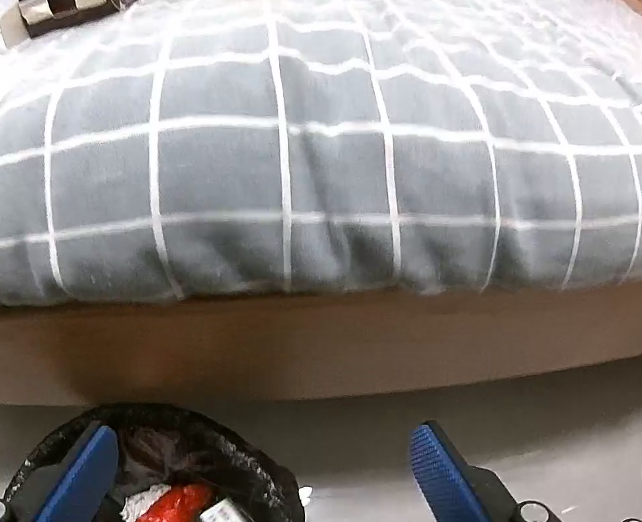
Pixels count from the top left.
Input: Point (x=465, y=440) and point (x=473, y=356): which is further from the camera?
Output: Point (x=465, y=440).
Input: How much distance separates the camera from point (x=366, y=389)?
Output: Roughly 34.1 cm.
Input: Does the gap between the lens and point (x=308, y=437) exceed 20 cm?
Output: Yep.
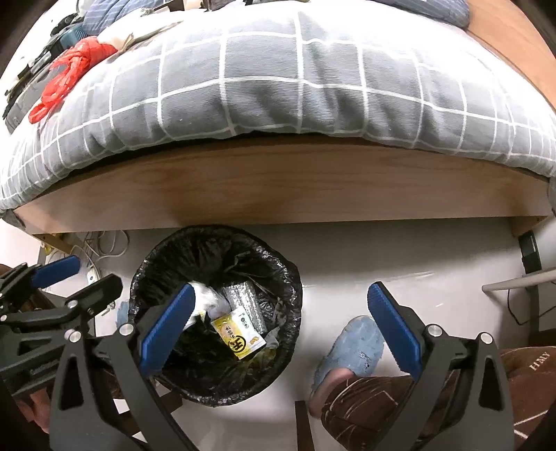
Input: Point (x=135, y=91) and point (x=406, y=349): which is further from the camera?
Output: Point (x=135, y=91).
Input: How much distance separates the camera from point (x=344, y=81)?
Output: Roughly 11.1 cm.
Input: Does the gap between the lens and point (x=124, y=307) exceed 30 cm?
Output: Yep.
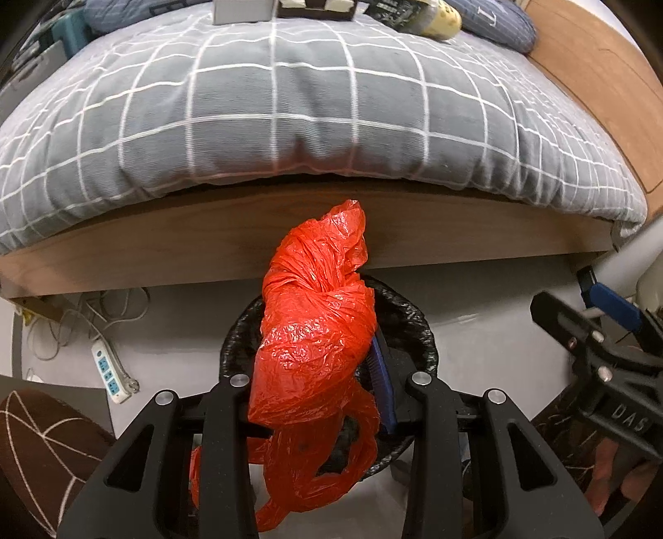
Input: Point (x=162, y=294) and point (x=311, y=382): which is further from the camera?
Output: Point (x=162, y=294).
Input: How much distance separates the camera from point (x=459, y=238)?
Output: Roughly 30.3 cm.
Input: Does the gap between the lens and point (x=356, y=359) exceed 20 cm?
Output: Nope.
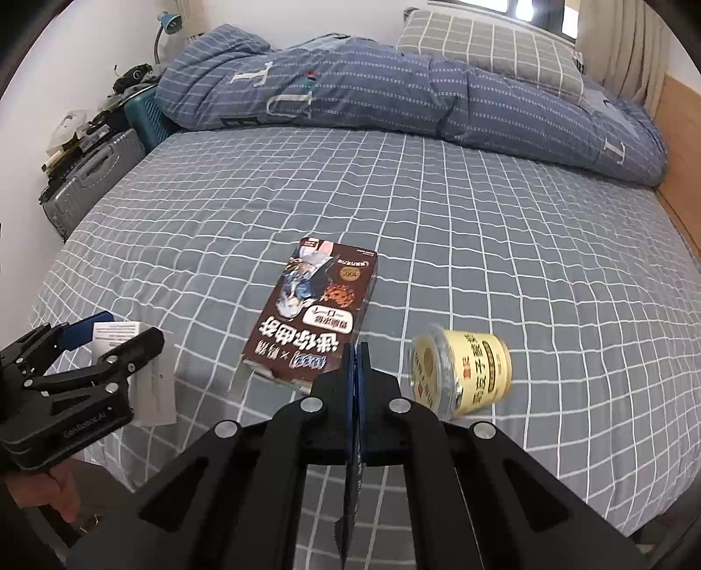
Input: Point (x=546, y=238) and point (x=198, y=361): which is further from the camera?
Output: Point (x=546, y=238).
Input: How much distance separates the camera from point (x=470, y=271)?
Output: Roughly 32.9 cm.
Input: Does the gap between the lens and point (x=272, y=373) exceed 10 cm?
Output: Yep.
